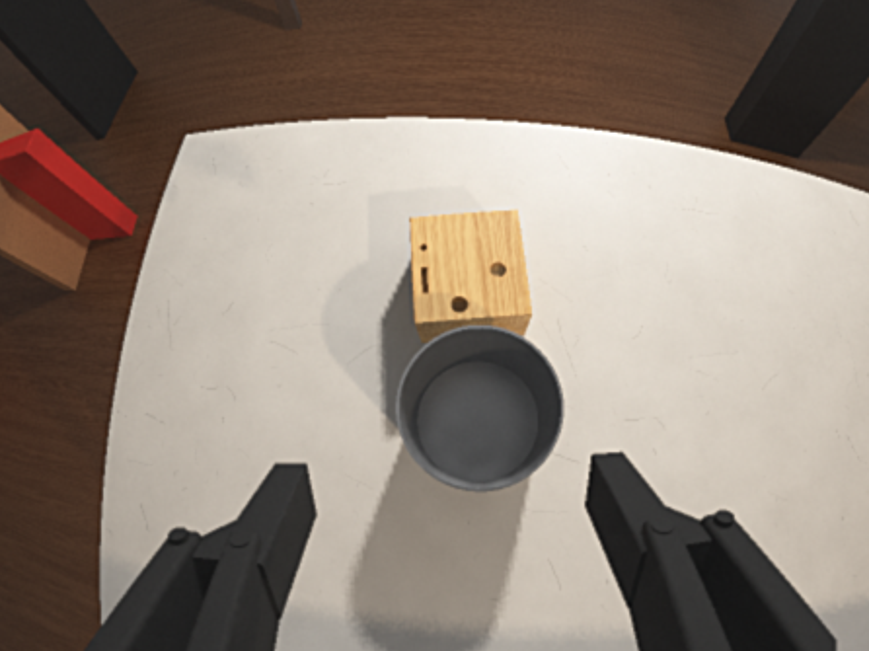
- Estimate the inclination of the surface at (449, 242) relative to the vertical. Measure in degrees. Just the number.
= 90
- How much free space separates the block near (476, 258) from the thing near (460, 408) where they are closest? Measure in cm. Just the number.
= 1.6
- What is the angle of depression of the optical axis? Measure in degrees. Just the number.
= 72
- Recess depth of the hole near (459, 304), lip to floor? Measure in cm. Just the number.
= 1.0
